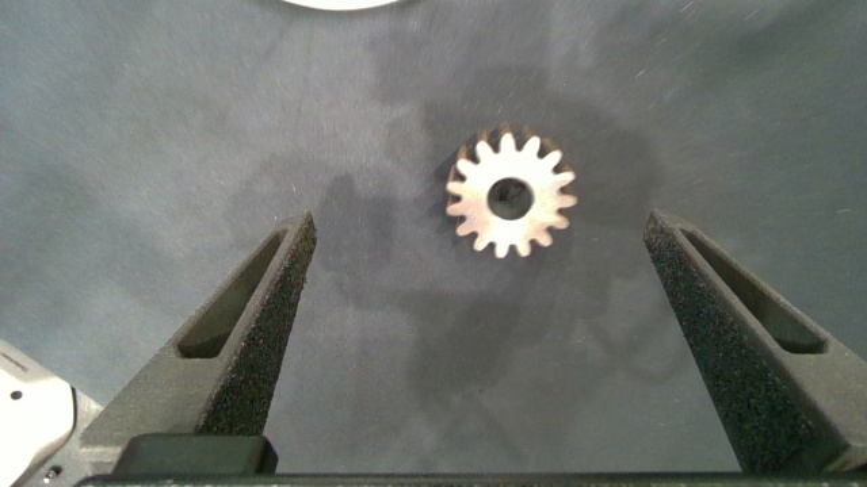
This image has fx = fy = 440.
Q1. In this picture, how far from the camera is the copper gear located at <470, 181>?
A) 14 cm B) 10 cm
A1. A

